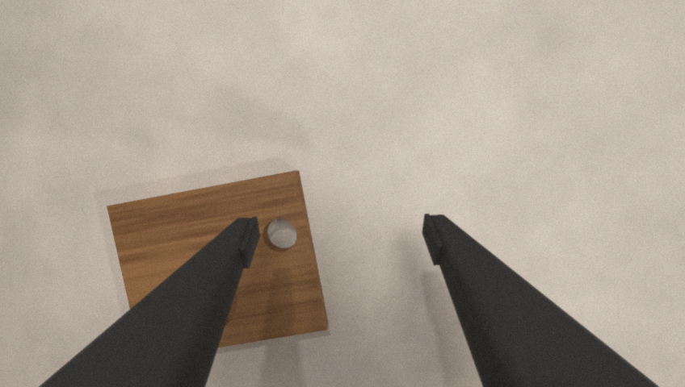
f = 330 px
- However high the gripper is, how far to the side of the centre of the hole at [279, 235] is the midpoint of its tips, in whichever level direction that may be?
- 33 millimeters
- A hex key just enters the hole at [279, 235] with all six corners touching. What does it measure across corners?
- 17 millimeters
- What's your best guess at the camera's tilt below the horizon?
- 86 degrees
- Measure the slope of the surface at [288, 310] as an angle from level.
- 0 degrees
